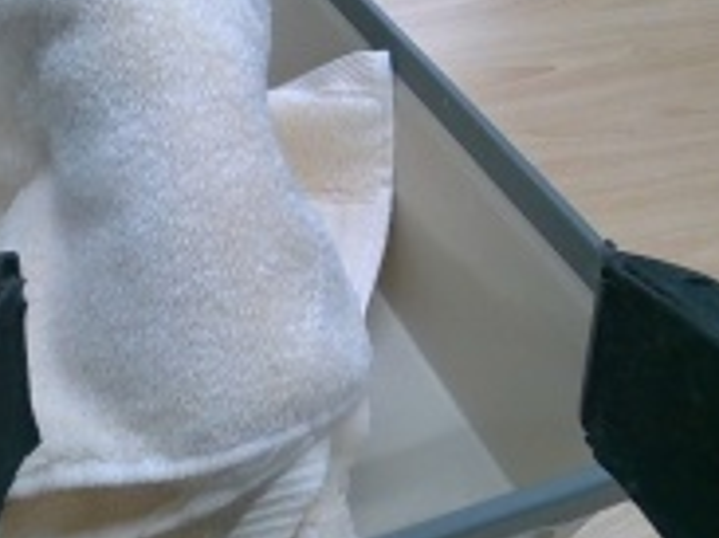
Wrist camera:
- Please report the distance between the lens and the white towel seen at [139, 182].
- The camera is 18.4 cm from the white towel seen at [139, 182].
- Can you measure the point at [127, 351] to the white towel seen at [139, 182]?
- Close to 3.7 cm.
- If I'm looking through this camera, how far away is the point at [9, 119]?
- Approximately 21.3 cm.
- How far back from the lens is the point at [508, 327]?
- The depth is 27.6 cm.
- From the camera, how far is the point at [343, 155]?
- Roughly 31.3 cm.
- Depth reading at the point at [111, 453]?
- Approximately 17.9 cm.
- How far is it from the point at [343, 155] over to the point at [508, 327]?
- ~8.7 cm
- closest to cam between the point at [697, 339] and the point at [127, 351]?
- The closer one is the point at [697, 339].
